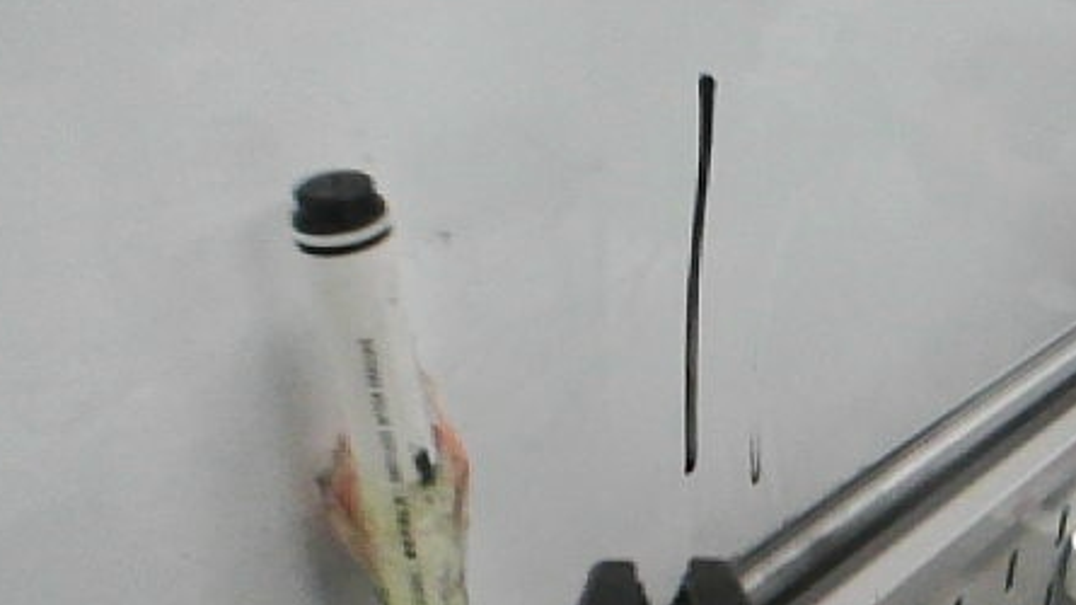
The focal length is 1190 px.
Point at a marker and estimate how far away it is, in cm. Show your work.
Position in the image: (409, 523)
Edge pixels: (358, 478), (439, 460)
Size in the image = √((439 − 358)² + (478 − 460)²) = 83 px
Actual size ≈ 1.4 cm
Distance from the camera = focal length × actual size / size in the image = 1190 × 1.4 / 83 = 20.1 cm
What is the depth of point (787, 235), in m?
0.30
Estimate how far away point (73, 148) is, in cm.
17.8
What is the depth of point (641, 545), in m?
0.31
